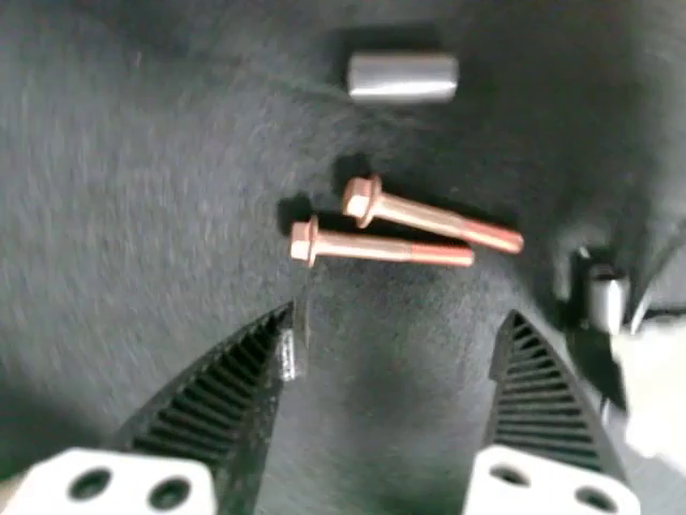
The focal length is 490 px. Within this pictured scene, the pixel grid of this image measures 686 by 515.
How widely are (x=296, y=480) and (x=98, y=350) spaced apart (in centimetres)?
11.5

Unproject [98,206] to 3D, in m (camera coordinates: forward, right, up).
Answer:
(0.185, -0.089, 0.017)

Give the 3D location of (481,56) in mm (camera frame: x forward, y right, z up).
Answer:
(166, 50, 66)

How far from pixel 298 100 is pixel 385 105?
3.0 centimetres

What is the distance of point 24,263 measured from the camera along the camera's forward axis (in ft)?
0.64

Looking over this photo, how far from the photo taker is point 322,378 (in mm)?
219

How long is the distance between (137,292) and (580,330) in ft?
0.61

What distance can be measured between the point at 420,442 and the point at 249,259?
12.3cm

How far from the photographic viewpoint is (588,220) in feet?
0.62

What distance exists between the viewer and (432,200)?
18.6cm

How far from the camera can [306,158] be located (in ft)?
0.58

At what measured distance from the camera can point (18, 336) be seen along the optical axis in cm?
20.9

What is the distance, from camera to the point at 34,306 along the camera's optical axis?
0.20 meters

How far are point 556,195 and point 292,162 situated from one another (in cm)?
10.1

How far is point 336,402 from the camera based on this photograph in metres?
0.23

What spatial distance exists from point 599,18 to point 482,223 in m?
0.08

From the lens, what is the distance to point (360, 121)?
17.3cm

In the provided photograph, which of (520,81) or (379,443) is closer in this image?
(520,81)

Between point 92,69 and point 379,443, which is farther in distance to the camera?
point 379,443

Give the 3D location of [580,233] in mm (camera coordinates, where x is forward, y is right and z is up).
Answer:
(192, 97, 7)
